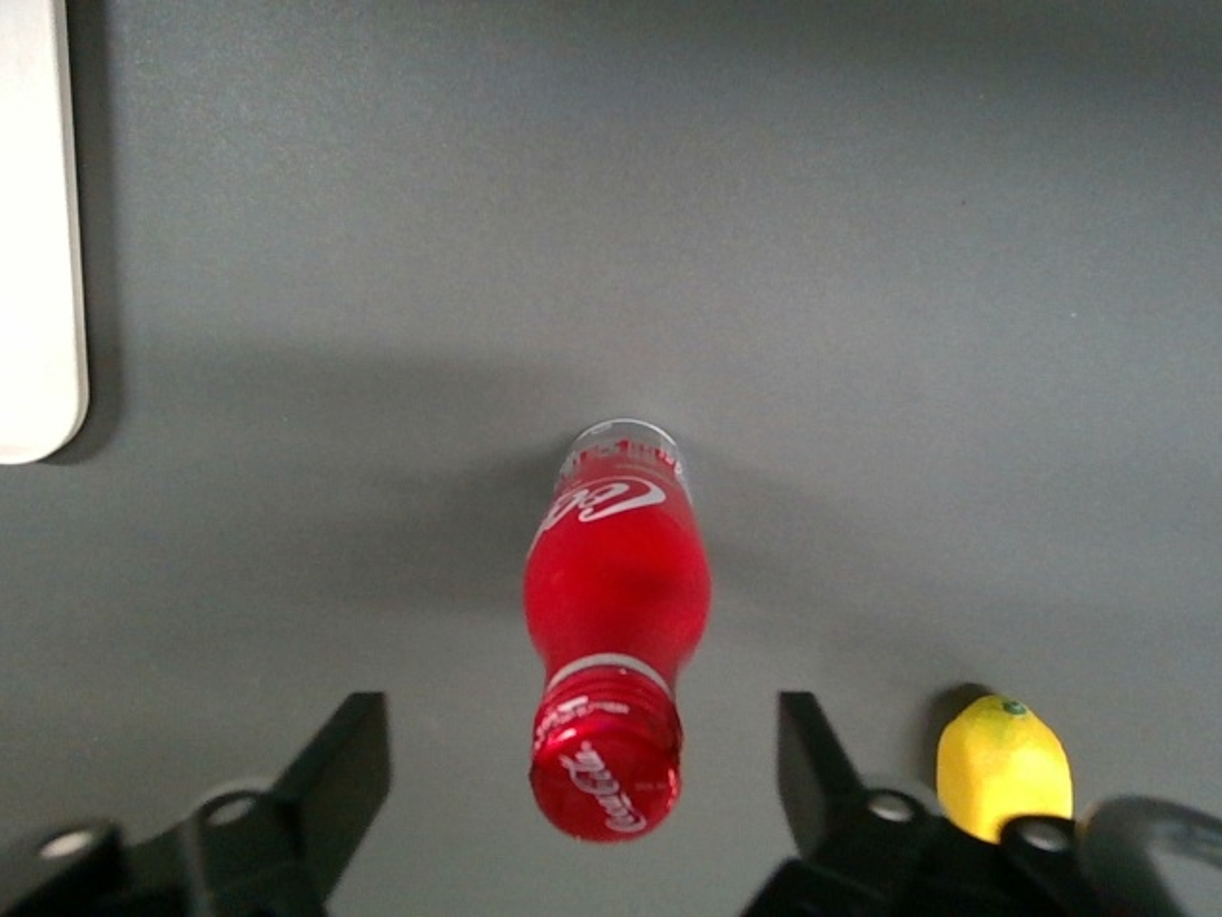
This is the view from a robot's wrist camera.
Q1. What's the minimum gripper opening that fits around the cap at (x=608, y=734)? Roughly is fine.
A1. 25 mm

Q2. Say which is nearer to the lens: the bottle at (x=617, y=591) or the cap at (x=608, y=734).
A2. the cap

